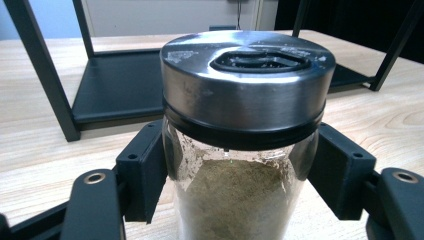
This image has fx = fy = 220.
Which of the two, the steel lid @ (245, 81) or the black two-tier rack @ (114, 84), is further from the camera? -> black two-tier rack
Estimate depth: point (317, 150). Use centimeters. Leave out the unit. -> 9.2
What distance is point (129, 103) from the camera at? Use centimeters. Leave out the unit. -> 24.6
